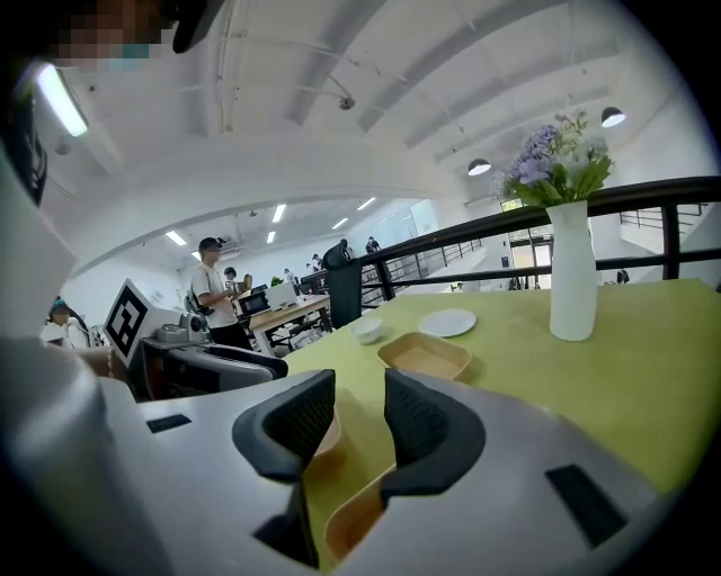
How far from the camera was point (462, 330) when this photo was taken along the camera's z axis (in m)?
0.348

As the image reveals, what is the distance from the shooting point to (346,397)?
28.1 centimetres

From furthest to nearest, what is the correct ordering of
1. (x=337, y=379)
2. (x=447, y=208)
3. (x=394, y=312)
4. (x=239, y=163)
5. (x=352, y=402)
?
(x=447, y=208) → (x=239, y=163) → (x=394, y=312) → (x=337, y=379) → (x=352, y=402)

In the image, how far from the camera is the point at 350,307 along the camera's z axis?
1.117m

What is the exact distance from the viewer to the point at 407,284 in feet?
3.245

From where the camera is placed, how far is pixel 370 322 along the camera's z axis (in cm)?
50.5

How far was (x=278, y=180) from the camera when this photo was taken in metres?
2.037

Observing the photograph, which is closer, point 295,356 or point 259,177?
point 295,356

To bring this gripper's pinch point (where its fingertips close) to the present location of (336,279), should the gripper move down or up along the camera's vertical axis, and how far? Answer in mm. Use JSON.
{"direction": "up", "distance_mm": 73}

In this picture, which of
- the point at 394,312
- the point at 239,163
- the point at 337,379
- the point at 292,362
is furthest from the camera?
the point at 239,163

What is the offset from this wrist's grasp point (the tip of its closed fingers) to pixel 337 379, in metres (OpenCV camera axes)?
(-0.038, 0.163, 0.237)

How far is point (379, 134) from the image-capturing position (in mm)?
2958

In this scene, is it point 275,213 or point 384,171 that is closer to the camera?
point 384,171

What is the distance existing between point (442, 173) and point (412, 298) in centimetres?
521.4

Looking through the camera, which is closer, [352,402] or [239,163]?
[352,402]

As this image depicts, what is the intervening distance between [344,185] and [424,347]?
116.80 inches

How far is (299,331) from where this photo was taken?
50.71 inches

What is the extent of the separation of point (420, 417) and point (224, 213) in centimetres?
251.6

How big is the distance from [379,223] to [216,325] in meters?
5.079

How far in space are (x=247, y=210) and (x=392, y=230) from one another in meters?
4.212

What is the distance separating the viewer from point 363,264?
114.9 cm

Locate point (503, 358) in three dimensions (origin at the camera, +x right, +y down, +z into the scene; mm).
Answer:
(254, 134, 228)

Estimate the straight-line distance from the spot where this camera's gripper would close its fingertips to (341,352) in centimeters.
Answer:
38.2

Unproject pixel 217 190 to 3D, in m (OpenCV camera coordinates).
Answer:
(-1.707, -1.122, 1.577)

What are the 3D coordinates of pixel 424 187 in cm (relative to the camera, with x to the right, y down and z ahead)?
(172.6, -246.4, 390.1)

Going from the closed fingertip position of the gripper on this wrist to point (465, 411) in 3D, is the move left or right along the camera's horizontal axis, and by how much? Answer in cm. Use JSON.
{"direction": "right", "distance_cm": 5.1}

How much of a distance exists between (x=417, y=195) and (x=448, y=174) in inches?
61.82
